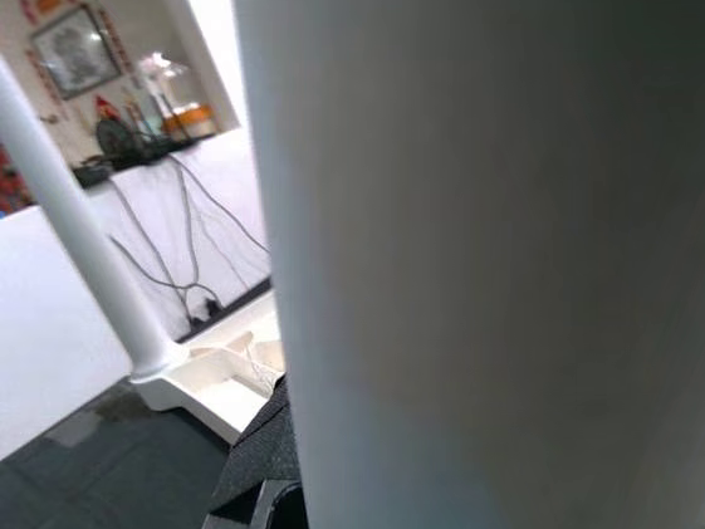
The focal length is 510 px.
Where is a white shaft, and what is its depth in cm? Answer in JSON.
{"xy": [27, 140], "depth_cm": 39.1}
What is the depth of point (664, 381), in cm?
4.6
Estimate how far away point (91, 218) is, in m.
0.431
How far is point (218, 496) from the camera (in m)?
0.065
